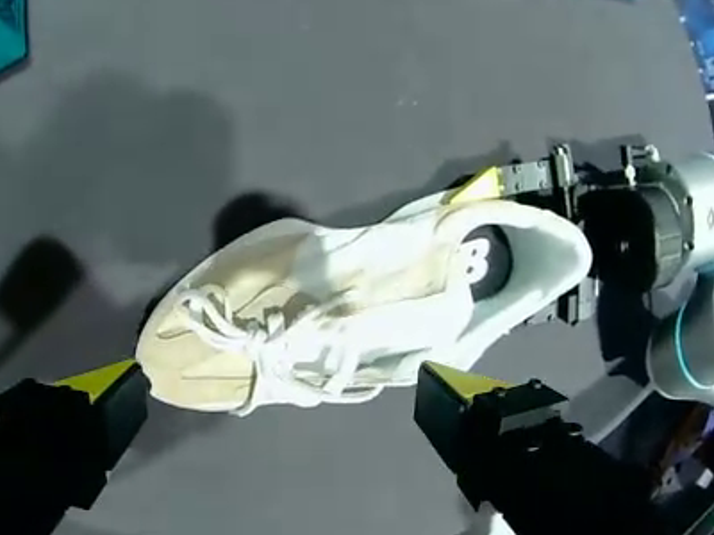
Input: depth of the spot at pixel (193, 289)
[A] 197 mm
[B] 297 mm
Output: [A] 197 mm
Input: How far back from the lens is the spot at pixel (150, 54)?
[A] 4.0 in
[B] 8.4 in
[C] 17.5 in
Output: [B] 8.4 in
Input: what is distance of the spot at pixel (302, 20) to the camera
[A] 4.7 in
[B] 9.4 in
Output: [B] 9.4 in
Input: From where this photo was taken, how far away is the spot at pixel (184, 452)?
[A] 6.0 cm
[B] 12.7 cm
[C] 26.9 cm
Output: [C] 26.9 cm
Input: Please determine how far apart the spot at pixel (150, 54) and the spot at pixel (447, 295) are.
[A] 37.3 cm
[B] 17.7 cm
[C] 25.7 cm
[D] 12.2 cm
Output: [C] 25.7 cm
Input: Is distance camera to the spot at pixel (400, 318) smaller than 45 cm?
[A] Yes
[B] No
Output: [A] Yes
